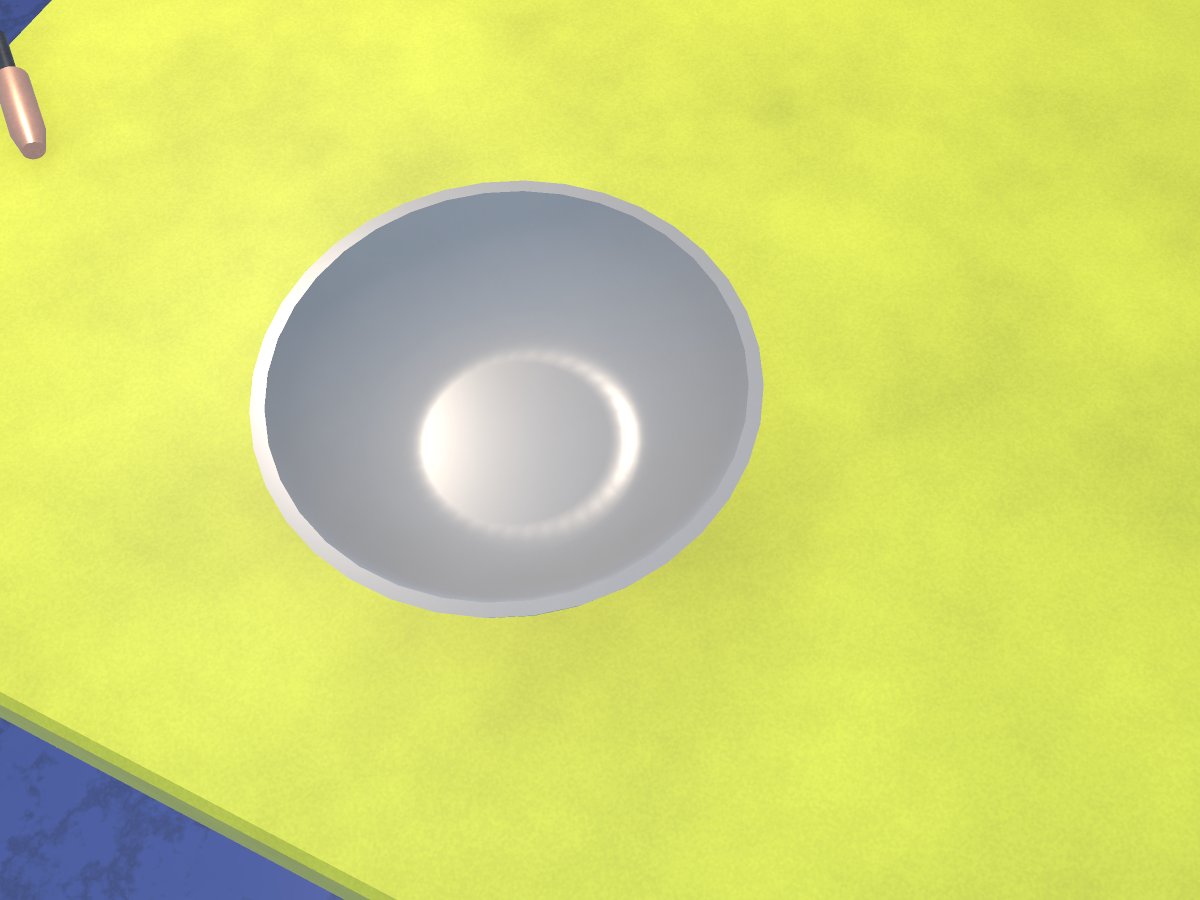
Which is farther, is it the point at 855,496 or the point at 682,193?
the point at 682,193

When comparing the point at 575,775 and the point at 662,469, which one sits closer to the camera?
the point at 575,775

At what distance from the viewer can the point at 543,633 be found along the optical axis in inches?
10.86

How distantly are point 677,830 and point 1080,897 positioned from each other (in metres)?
0.075

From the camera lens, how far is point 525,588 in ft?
0.875

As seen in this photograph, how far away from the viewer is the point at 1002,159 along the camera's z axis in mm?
334

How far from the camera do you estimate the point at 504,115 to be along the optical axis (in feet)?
1.134

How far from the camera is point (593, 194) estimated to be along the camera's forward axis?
0.295m

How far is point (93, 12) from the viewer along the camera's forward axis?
368 millimetres

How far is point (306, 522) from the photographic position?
0.257m

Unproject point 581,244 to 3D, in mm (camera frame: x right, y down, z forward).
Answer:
(-4, -46, 301)

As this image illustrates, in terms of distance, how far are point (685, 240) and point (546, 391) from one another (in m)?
0.045

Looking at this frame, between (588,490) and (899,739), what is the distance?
0.266 feet

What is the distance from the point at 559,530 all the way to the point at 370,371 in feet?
0.184

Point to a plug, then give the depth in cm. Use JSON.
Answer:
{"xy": [20, 105], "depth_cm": 34.0}

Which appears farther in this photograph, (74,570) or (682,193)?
(682,193)

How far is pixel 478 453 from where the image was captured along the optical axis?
29.2 cm

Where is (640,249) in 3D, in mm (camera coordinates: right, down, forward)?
(9, -44, 295)
